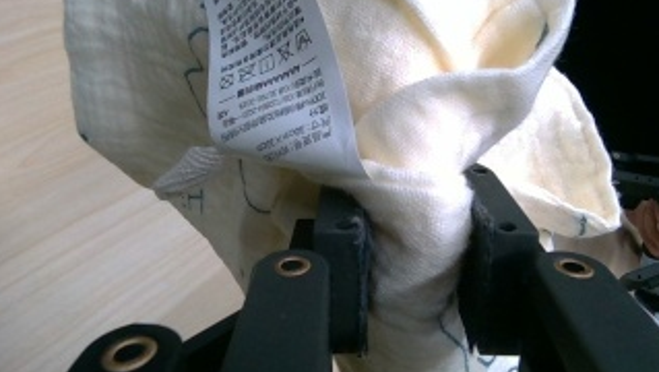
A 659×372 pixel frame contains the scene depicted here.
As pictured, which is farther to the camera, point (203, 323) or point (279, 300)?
point (203, 323)

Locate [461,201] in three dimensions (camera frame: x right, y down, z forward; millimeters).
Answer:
(26, 3, 85)

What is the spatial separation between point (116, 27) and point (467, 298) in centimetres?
10.2

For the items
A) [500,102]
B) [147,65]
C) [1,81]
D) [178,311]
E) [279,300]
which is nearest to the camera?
[279,300]

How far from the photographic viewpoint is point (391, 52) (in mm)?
87

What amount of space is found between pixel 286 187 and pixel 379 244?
28 millimetres

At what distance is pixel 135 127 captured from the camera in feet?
0.392

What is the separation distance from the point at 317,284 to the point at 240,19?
0.177 ft

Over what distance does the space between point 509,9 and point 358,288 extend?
65 mm

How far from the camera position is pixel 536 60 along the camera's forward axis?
83 mm

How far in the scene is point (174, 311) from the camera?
0.909 ft

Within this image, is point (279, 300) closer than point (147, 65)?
Yes

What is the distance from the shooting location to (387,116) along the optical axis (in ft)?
0.279

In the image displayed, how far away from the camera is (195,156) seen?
11.1 centimetres

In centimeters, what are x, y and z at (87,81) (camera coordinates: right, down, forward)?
(-6.1, -2.6, 11.7)

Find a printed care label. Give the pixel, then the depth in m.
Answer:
[273, 44], 0.087 m

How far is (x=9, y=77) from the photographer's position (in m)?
0.322

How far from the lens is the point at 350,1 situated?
8.7cm
